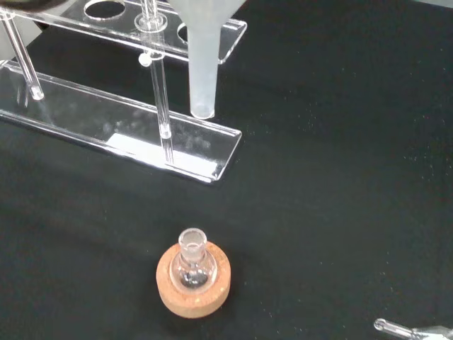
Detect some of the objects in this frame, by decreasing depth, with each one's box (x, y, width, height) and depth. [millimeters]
- clear acrylic rack: [0, 0, 247, 183]; 610 mm
- clear glass tube: [0, 11, 45, 90]; 605 mm
- clear glass tube: [170, 228, 47, 66]; 434 mm
- clear glass tube: [136, 0, 37, 164]; 431 mm

